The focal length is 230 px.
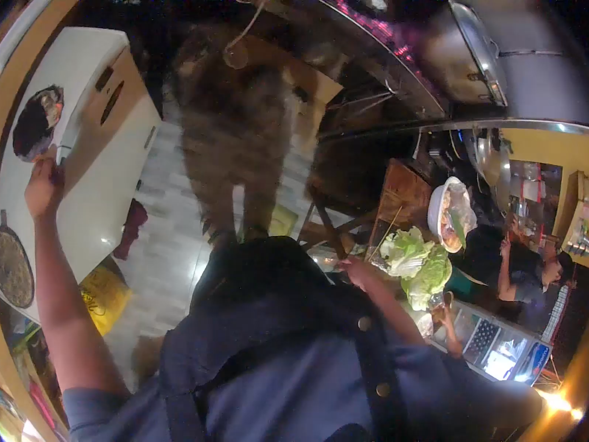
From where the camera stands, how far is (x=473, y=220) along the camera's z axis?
82.6 centimetres

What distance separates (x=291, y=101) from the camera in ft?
4.071

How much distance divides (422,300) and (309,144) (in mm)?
1038

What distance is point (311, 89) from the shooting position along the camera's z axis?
49.85 inches

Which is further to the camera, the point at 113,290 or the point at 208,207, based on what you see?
the point at 208,207

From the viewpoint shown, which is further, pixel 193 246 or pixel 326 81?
pixel 326 81

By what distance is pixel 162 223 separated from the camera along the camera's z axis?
104.7cm

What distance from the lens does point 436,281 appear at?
68.2cm

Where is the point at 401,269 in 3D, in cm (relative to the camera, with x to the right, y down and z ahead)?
(38.2, 16.7, 72.9)

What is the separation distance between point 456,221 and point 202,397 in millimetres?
998

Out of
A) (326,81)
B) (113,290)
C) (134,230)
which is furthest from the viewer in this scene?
(326,81)

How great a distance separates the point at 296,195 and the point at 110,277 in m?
1.105

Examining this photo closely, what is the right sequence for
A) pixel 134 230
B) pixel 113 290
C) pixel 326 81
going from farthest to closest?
pixel 326 81, pixel 134 230, pixel 113 290

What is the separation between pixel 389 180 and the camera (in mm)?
735

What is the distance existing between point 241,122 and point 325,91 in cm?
58.8

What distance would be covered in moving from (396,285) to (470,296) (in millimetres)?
1751

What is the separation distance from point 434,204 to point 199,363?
95.2 centimetres

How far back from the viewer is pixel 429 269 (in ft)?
2.248

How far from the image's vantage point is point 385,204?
74.4 cm

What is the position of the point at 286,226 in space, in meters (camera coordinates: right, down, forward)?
(-0.047, 0.032, 1.319)

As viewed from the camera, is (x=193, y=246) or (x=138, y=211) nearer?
(x=138, y=211)

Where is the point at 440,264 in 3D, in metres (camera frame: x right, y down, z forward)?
(0.520, 0.146, 0.674)

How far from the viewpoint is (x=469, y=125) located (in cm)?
59.8
